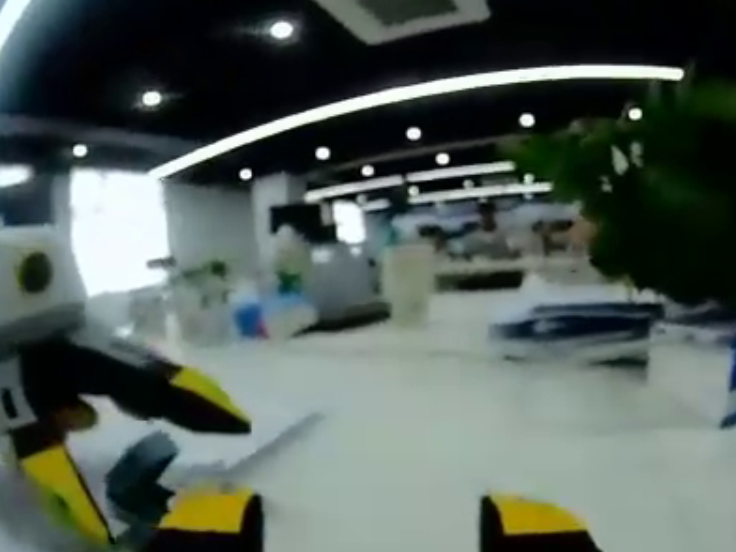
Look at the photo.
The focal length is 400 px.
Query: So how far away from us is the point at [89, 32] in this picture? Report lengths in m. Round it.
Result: 2.06
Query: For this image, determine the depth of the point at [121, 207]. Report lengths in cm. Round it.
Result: 440
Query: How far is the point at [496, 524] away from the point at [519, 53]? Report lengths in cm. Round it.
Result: 419
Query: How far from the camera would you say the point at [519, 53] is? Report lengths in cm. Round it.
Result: 329
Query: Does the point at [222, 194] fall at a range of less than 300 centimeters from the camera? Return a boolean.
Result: false
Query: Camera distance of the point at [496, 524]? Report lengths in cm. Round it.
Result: 8
